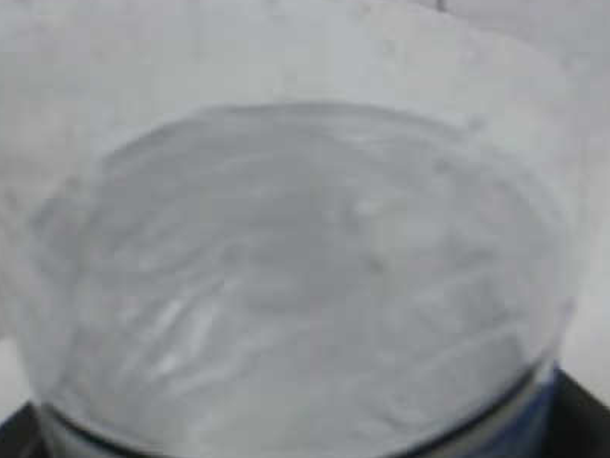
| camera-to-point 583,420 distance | 3.7 in. |
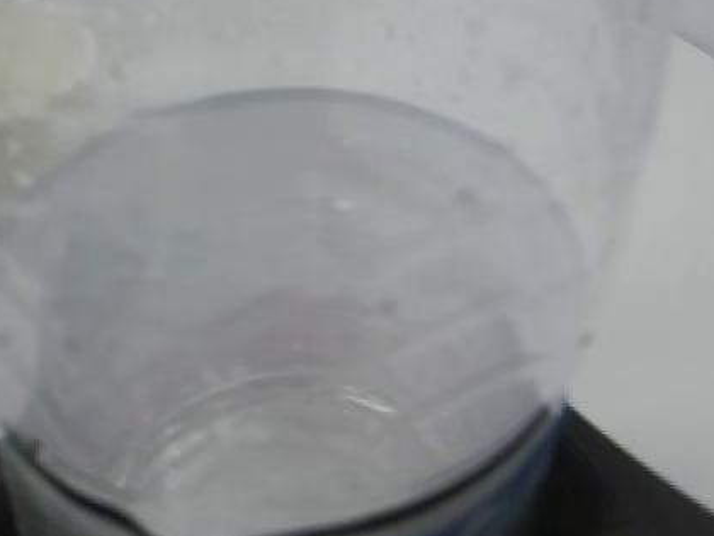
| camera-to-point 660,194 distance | 13.4 in. |
